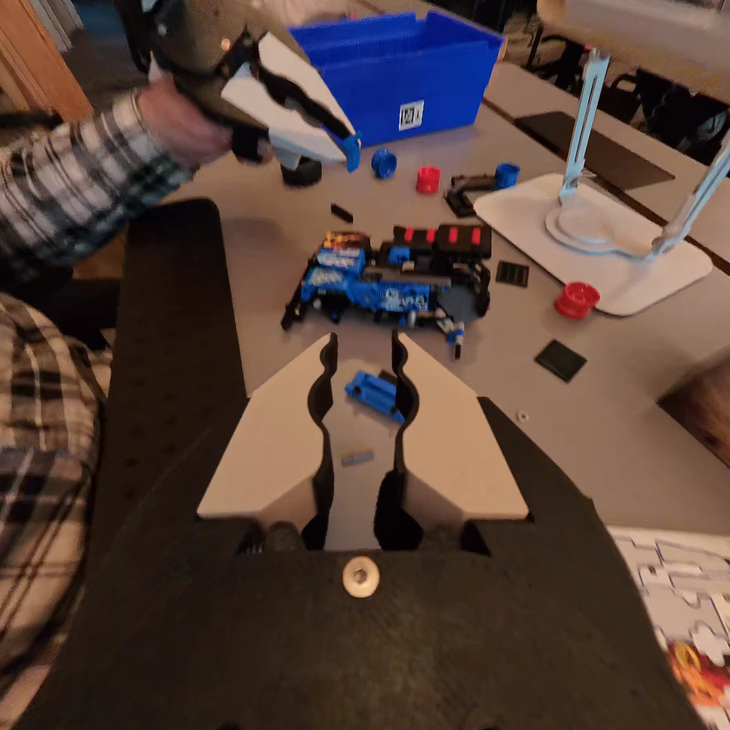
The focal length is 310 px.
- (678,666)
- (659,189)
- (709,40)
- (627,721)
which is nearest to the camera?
(627,721)

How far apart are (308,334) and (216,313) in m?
0.087

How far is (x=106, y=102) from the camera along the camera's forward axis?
8.585 feet

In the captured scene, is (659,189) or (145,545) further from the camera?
(659,189)

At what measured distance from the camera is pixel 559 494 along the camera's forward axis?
6.6 centimetres

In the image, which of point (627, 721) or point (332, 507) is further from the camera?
point (332, 507)

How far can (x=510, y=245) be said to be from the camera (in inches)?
13.97

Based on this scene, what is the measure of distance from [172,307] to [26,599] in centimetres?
21.4

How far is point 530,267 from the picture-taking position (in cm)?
33.4

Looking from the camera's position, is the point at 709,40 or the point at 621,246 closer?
the point at 709,40

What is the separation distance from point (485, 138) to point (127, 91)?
3842 mm

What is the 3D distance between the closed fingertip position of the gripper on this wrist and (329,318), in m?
0.155

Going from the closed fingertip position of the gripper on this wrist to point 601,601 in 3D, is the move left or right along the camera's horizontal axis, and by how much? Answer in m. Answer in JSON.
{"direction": "right", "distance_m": 0.038}

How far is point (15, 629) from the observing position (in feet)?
0.527

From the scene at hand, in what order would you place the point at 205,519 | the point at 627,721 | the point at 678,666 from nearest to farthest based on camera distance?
the point at 627,721
the point at 205,519
the point at 678,666

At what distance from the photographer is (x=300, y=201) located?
0.409 meters

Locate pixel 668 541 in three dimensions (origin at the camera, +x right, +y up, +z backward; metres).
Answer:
(0.189, -0.110, -0.190)

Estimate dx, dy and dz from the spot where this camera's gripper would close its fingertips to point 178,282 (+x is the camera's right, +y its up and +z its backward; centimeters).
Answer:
(-18.3, 6.6, -14.7)

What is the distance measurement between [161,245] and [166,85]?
0.139 m

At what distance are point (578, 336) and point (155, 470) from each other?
36.0cm

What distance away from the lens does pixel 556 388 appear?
0.836 feet

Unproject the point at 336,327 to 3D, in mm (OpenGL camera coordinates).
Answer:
(-27, 36, -293)

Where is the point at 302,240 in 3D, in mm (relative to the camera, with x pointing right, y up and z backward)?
(-75, 148, -365)

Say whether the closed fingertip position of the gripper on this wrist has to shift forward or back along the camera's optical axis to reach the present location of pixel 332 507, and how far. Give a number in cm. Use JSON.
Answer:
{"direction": "forward", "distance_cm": 5.6}

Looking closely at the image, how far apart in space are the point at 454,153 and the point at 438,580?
0.574 m

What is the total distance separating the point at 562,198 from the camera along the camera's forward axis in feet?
1.279

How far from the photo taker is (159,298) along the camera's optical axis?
288 mm
